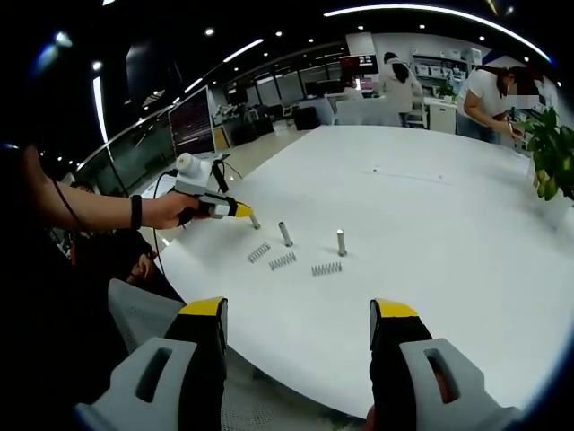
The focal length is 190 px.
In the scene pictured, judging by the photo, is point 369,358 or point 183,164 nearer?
point 369,358

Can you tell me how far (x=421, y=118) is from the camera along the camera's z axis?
6.468ft

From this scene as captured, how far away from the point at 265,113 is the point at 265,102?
0.474 metres

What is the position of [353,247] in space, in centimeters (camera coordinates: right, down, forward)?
(11.2, 5.2, 34.4)

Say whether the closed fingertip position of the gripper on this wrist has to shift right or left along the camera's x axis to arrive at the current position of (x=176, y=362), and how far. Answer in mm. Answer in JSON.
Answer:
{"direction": "left", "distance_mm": 46}

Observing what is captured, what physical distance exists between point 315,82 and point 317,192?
17.360ft

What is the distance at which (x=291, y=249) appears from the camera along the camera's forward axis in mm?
382

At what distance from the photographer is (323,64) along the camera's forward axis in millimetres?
3840

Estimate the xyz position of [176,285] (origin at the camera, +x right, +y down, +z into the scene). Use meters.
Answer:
(-0.280, 0.158, 0.368)

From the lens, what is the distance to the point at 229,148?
4.704m

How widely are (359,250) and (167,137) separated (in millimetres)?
6173

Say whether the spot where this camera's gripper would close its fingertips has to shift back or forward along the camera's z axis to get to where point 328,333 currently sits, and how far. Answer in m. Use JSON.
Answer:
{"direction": "forward", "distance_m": 0.106}

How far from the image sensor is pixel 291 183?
0.604 metres

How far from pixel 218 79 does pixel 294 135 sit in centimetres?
328.3

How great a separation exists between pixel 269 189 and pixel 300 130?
14.369ft

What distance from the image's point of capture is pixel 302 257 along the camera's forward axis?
1.169ft

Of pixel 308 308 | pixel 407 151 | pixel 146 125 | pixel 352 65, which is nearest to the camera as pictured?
pixel 308 308

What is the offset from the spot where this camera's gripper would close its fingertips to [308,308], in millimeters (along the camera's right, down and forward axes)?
(19, 76, 146)

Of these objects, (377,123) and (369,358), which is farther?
(377,123)

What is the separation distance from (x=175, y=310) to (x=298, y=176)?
53.3 centimetres

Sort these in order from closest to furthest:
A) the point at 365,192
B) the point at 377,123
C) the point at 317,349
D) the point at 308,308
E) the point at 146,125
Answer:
the point at 317,349 → the point at 308,308 → the point at 365,192 → the point at 377,123 → the point at 146,125

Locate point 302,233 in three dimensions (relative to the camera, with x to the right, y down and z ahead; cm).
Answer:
(1.8, 3.1, 40.8)

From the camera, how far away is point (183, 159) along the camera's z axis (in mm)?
288

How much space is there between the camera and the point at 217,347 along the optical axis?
64mm

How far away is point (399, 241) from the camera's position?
1.050ft

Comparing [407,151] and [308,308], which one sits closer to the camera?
[308,308]

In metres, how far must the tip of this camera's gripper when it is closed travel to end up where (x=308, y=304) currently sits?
0.168
